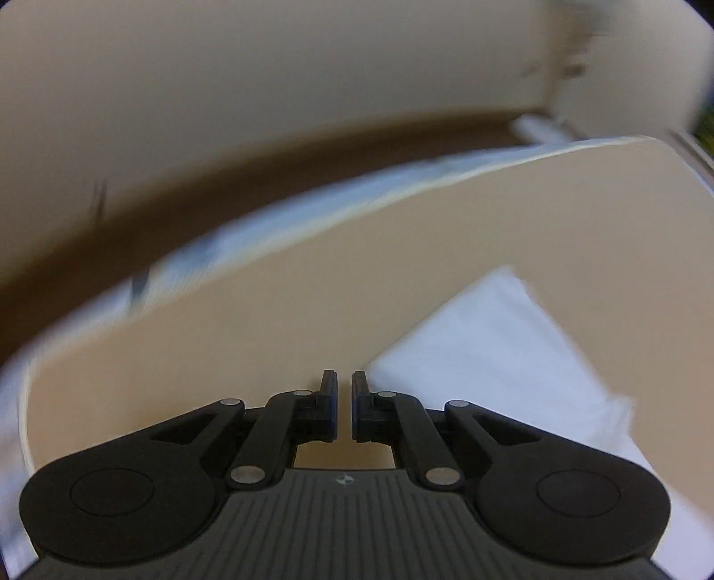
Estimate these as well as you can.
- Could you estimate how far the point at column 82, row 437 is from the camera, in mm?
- 148 millimeters
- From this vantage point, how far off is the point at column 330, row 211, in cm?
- 26.2 centimeters
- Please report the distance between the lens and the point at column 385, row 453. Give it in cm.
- 16.6 centimeters
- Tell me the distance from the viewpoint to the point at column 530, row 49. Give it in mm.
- 1201 millimeters
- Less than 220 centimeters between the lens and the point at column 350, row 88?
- yep
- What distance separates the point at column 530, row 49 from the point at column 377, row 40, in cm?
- 93.1 centimeters
